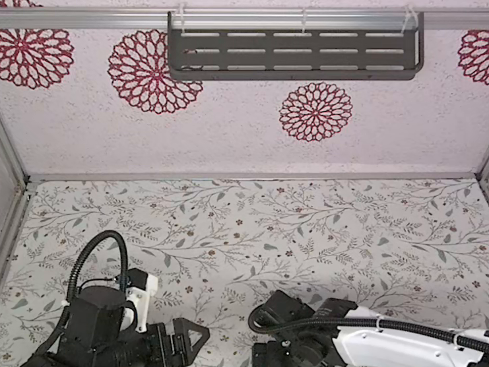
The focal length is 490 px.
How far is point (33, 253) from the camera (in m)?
1.09
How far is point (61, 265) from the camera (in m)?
1.07
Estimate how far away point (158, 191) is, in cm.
121.0
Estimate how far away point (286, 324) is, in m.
0.70
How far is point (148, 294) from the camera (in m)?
0.72
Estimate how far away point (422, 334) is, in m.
0.54
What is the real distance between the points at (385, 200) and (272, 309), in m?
0.61
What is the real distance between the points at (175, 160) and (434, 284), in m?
0.68
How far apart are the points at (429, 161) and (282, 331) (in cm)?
76.5
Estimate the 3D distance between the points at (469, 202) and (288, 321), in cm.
72.4
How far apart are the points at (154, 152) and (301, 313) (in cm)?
65.9
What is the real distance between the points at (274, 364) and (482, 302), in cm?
50.4
